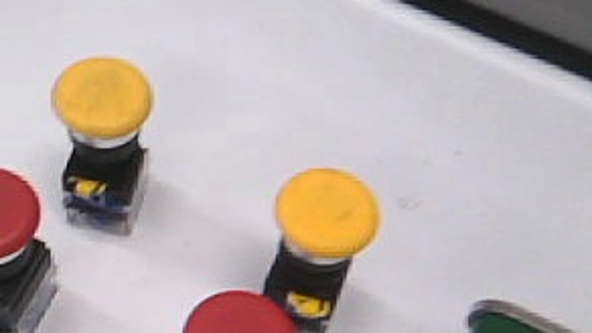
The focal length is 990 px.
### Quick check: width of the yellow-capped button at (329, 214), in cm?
3.6 centimeters

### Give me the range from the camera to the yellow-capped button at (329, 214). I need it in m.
0.353 meters

